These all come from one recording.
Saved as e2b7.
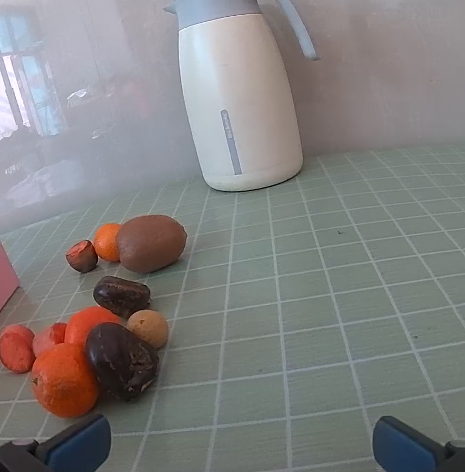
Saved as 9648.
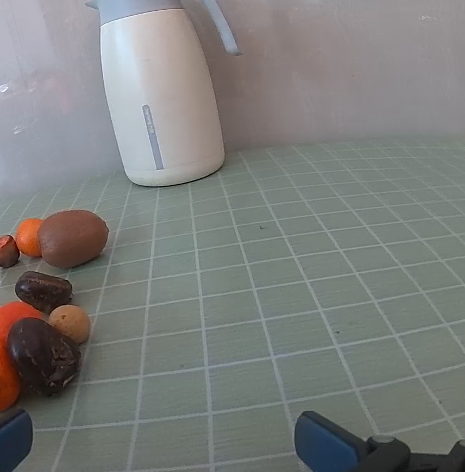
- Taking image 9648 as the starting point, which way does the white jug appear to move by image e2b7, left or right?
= right
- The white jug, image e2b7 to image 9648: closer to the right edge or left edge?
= left edge
